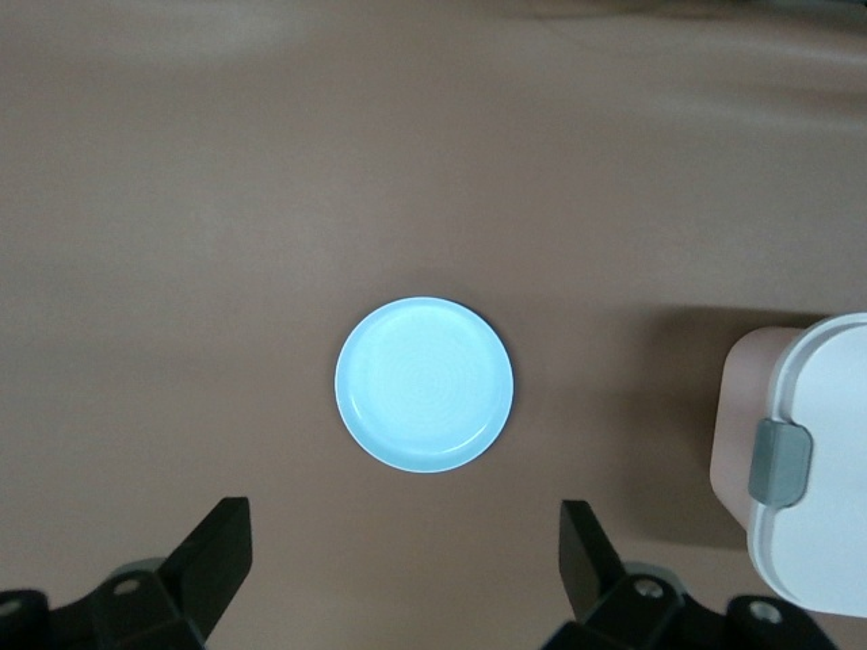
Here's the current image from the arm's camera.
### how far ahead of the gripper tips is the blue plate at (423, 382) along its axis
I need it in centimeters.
Around 39.4 cm to go.

